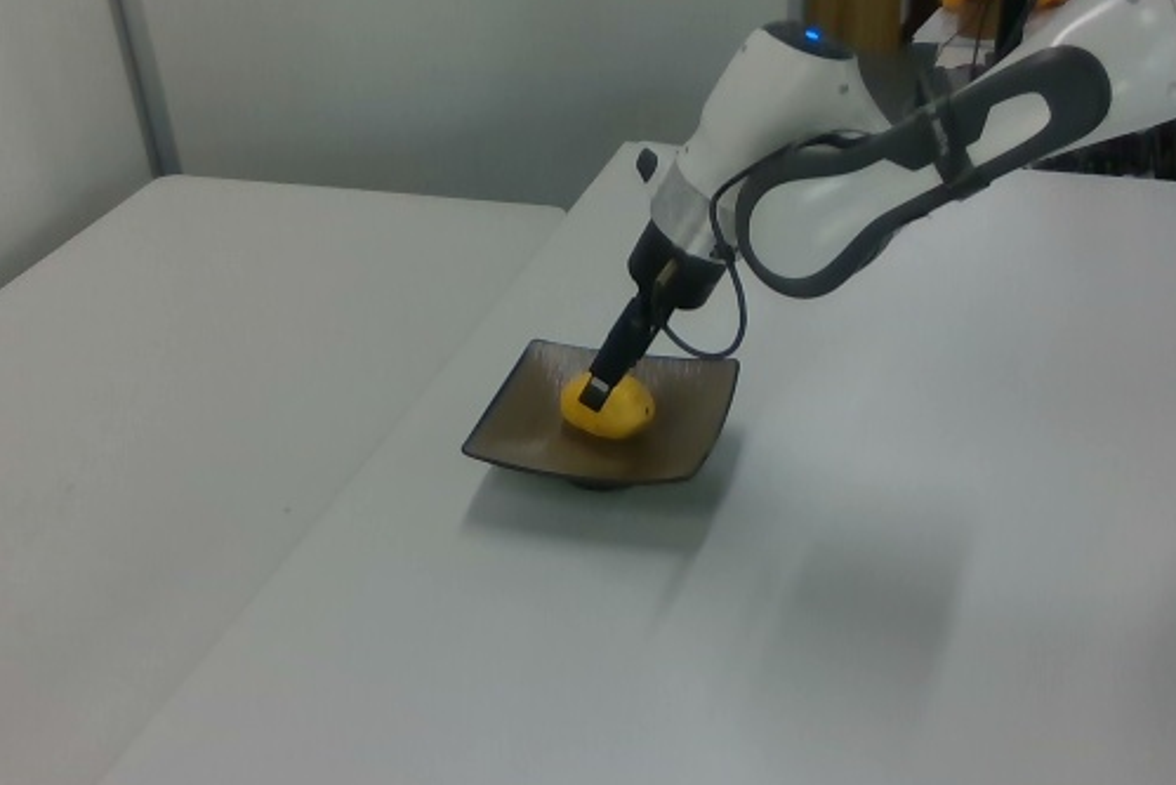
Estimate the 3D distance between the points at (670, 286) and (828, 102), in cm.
19.3
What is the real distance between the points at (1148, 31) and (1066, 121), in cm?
7.0
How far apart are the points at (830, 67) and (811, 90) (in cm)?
2.0
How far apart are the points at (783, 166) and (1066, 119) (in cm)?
18.5
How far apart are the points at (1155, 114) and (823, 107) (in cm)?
23.2
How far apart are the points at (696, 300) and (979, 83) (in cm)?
30.9
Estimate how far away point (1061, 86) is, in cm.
89.8
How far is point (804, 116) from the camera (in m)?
1.051
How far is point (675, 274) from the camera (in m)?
1.153
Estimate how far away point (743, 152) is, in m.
1.071
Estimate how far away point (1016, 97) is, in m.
0.909
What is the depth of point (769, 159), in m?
1.072
